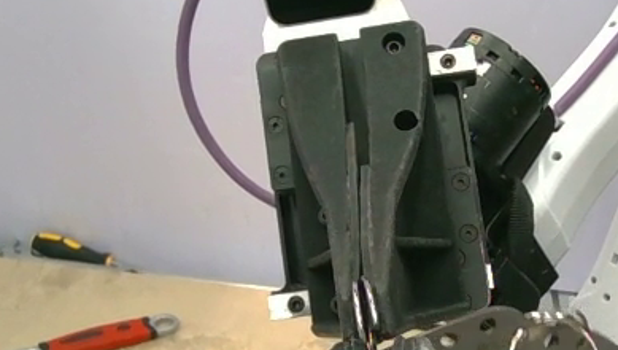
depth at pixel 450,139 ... 236 millimeters
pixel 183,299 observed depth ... 826 millimeters
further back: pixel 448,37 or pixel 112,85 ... Pixel 112,85
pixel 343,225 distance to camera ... 178 millimeters
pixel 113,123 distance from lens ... 876 millimeters
